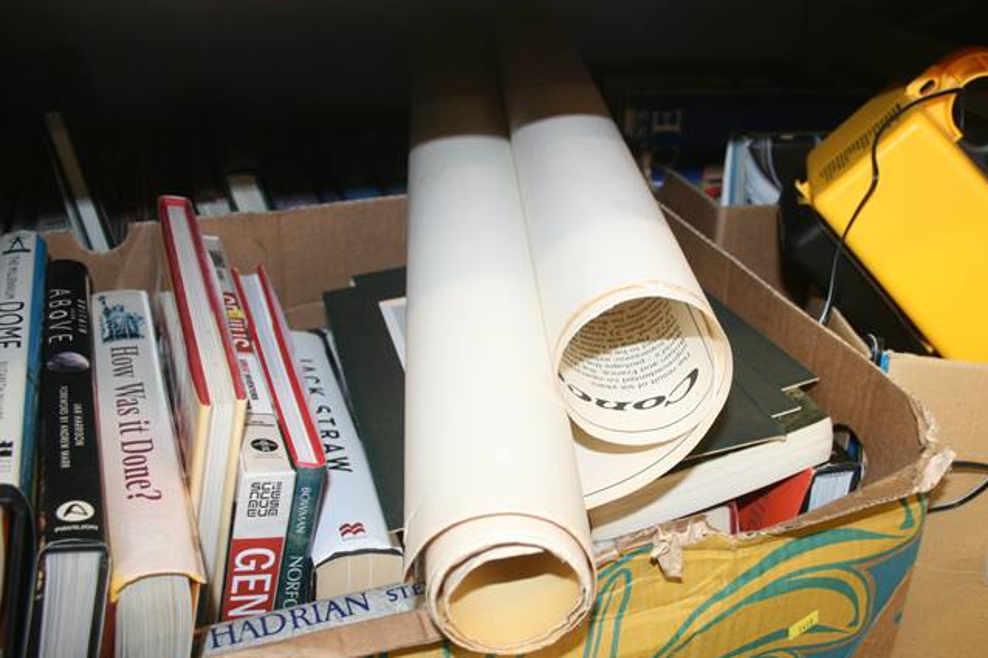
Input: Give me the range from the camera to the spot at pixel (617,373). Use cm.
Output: 60.9 cm
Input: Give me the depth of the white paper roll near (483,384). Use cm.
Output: 52.5 cm
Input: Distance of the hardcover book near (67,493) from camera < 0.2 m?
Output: no
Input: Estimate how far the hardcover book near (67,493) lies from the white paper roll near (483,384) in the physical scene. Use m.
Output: 0.232 m
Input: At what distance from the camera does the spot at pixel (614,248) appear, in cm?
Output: 55.3 cm
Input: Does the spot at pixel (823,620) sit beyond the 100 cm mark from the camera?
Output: no
